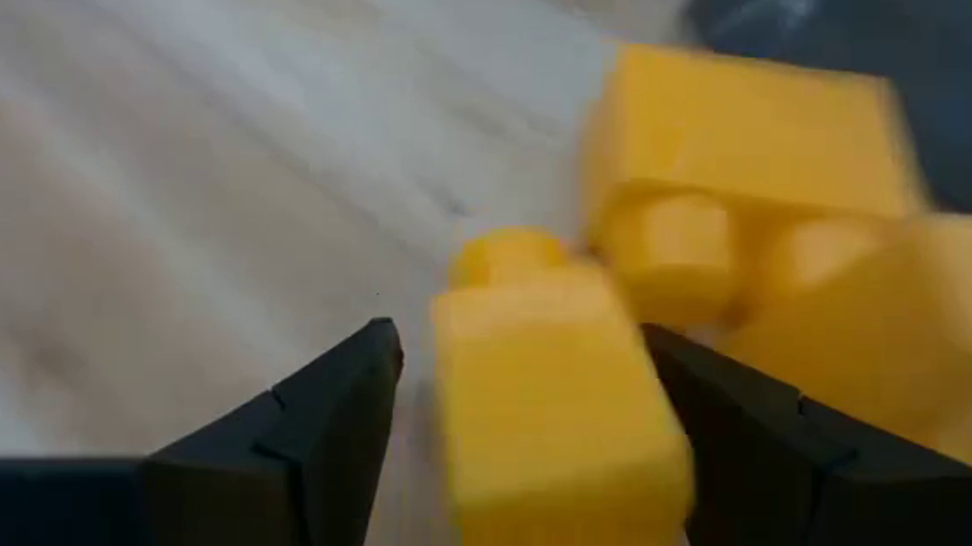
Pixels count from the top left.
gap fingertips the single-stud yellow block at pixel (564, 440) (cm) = 4
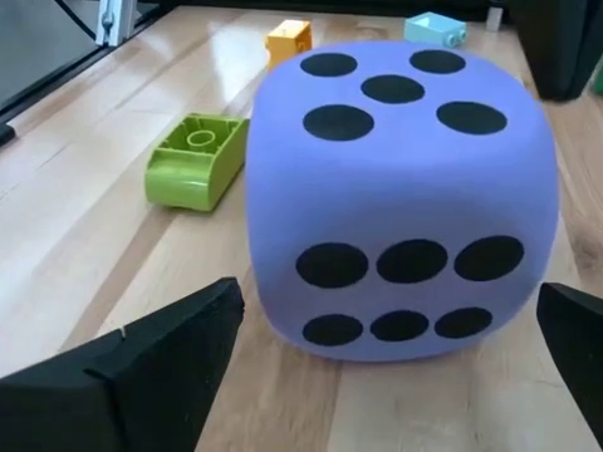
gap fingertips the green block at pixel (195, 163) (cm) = 12
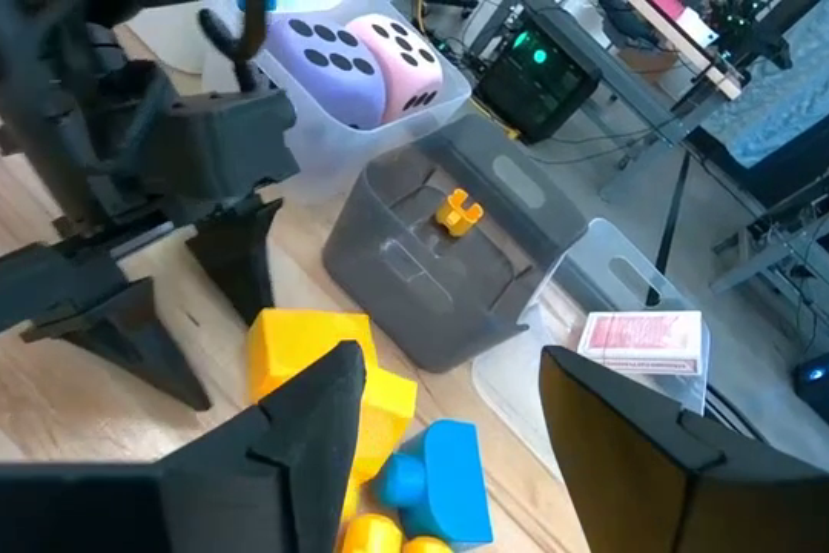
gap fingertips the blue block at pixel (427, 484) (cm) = 17
